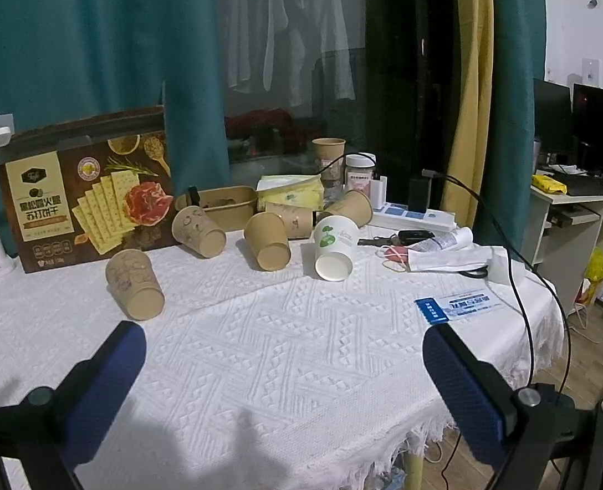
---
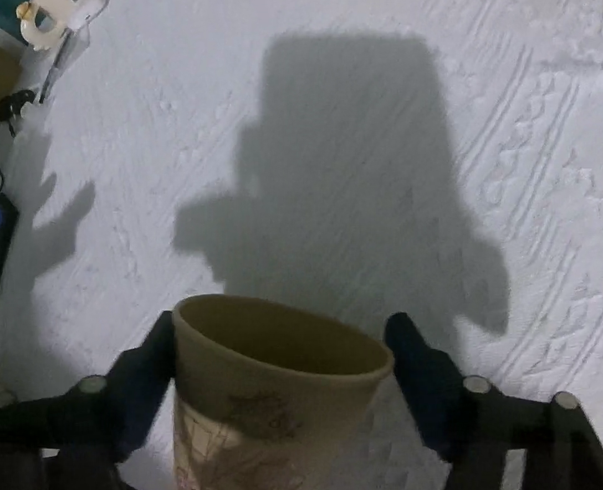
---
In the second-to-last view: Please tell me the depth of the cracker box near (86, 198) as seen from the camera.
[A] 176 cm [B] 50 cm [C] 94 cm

B

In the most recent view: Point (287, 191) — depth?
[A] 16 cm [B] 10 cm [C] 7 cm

A

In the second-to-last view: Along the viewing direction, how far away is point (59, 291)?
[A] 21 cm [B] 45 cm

B

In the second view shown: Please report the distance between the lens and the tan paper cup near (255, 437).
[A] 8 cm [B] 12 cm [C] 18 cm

A

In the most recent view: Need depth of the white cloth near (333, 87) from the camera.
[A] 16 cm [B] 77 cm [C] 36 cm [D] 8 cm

A

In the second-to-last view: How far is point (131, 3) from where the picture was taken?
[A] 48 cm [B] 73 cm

A

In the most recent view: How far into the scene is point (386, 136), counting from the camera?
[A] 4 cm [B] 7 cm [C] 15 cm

C

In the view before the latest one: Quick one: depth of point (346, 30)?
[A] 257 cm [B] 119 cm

B

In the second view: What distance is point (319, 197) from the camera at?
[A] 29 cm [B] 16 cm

B

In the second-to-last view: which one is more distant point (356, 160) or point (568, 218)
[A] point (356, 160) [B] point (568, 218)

B

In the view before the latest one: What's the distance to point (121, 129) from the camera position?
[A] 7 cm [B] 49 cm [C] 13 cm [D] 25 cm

B

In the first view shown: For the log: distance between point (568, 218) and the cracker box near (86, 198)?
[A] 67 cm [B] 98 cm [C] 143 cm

C

